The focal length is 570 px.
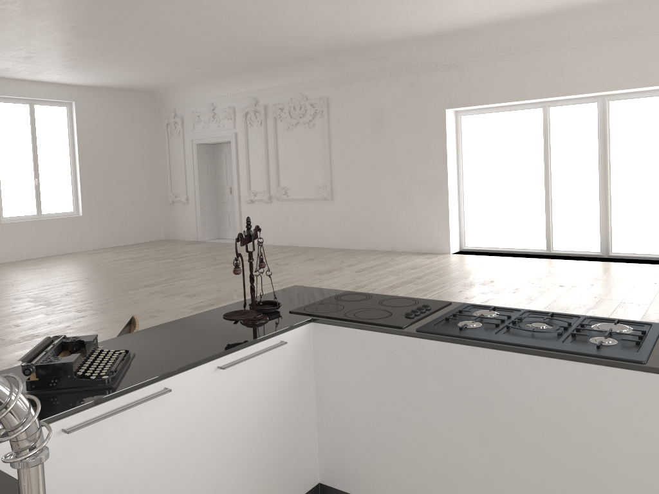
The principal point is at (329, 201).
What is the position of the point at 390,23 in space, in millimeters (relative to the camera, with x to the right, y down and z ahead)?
(949, -2749, 8781)

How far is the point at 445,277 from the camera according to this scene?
808 centimetres

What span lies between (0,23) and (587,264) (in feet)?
29.9

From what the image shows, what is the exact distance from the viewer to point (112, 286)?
8.52 m

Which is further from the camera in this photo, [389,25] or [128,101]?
[128,101]

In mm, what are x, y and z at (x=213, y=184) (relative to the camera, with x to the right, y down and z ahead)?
(-2956, -422, 14476)

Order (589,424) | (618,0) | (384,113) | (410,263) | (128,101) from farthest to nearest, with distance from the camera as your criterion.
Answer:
(128,101) > (384,113) > (410,263) > (618,0) > (589,424)

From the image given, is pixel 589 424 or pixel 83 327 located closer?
pixel 589 424

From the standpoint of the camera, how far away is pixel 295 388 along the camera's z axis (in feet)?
8.32

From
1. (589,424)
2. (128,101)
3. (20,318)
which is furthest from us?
(128,101)

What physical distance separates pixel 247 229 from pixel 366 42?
805 cm

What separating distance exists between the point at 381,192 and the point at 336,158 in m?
1.24

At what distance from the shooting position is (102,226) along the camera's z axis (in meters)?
13.6

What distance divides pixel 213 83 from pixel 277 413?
11.7 meters

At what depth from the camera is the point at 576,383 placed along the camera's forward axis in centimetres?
196

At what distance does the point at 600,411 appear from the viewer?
6.31ft

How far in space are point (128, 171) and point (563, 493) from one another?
44.7ft

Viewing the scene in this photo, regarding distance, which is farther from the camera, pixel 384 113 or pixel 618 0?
pixel 384 113

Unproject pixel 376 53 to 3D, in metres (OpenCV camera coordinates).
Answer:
(0.88, -2.77, 10.62)

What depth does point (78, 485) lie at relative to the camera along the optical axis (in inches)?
67.3

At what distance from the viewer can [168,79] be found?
12.8 meters

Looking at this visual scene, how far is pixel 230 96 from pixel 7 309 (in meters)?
7.30

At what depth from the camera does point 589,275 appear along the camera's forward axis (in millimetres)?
7756
